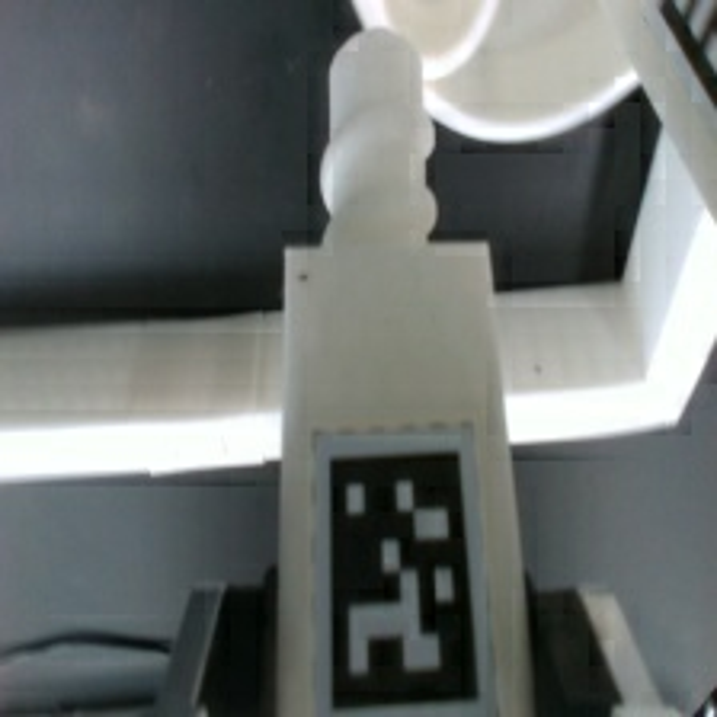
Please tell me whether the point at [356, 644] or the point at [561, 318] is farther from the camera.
point at [561, 318]

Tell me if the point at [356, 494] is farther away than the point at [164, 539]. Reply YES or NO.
NO.

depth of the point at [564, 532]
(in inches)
12.2

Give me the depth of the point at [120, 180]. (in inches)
7.5

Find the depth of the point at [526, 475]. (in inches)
11.0

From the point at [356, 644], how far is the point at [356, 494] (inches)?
0.5

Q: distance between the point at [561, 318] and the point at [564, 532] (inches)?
5.2

